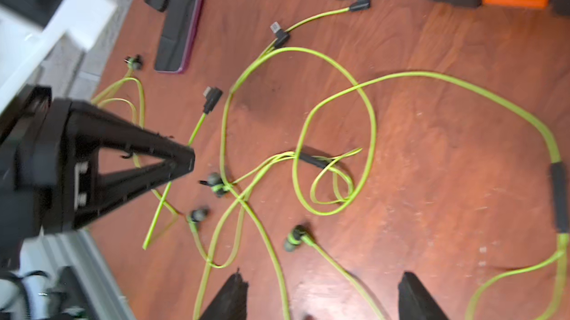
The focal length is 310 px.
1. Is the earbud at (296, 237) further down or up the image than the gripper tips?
The earbud at (296, 237) is further up in the image.
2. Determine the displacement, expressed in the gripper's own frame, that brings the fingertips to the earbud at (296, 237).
Move the gripper 2.4 cm left, 10.4 cm down and 11.9 cm forward.
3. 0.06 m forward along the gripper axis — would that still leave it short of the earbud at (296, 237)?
yes
